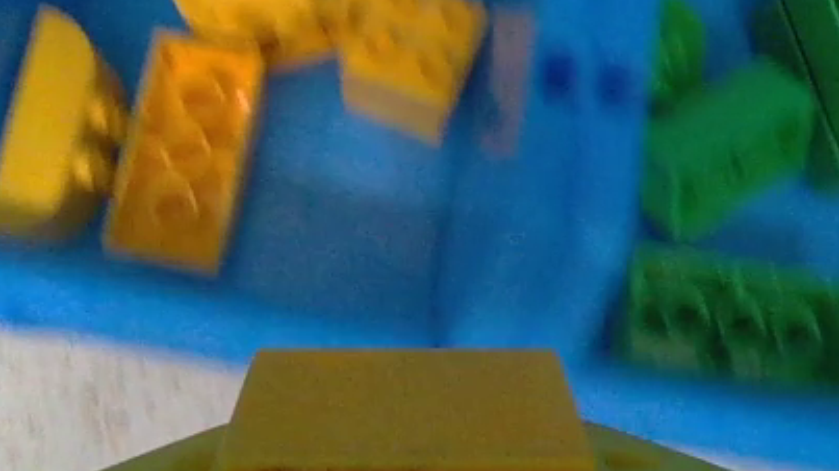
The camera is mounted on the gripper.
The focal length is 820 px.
true length of the yellow brick at x=200, y=92	2.5 inches
width across the yellow brick at x=200, y=92	1.3 inches
the yellow lego at x=53, y=171 depth from viewpoint	8.6 inches
